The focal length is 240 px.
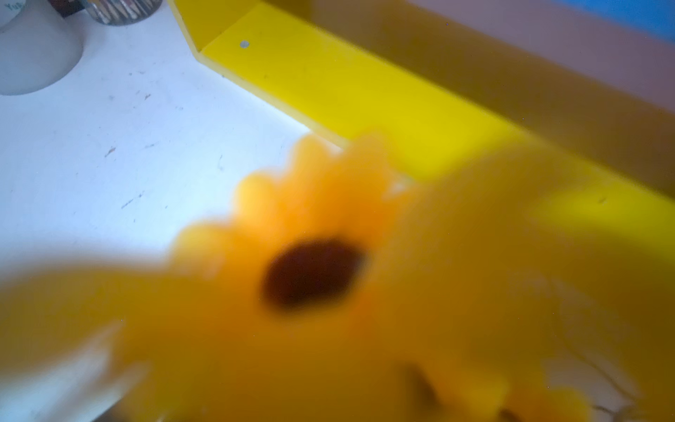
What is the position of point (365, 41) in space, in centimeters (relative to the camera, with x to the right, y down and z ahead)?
(4.3, -17.5, 26.1)

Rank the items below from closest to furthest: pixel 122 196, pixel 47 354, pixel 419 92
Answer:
pixel 47 354 → pixel 122 196 → pixel 419 92

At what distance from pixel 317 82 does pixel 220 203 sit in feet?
0.475

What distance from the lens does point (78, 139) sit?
22.2cm

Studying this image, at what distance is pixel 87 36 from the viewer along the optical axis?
0.276 m

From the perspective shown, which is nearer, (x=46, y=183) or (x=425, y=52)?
(x=46, y=183)

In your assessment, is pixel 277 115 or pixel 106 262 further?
pixel 277 115

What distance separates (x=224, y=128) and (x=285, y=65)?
8.8 centimetres

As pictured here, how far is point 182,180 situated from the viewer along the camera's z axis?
0.684 feet

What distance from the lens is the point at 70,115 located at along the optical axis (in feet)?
0.763

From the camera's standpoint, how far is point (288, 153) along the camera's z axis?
219 mm

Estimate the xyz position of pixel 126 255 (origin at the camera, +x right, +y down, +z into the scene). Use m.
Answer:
(-0.155, 0.032, 0.183)

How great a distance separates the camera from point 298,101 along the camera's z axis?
22.9cm

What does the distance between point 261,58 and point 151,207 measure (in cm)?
17.4

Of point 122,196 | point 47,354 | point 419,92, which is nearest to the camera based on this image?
point 47,354

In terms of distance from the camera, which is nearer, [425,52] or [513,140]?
[513,140]

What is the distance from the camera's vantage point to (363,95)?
23.3cm

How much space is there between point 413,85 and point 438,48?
0.064 m

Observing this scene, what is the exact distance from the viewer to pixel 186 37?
0.243 metres

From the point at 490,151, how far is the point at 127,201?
319 mm

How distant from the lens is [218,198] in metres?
0.203

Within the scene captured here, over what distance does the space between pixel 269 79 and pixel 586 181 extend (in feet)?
0.982

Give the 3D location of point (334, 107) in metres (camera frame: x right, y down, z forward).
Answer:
(0.008, -0.093, 0.228)
